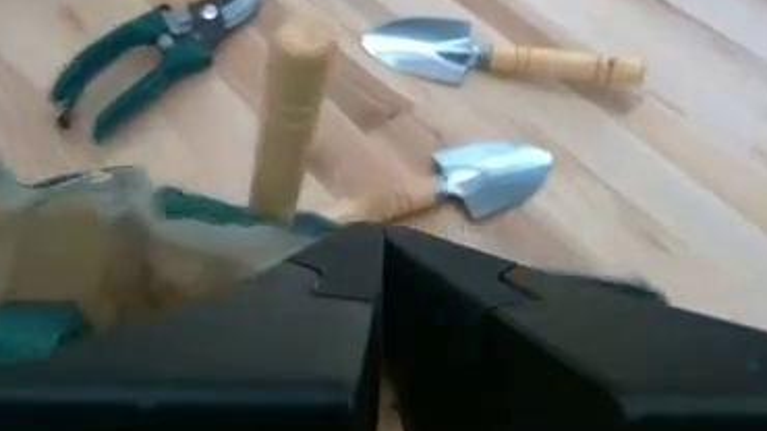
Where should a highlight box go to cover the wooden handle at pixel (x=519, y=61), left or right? right
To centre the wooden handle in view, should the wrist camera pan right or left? right
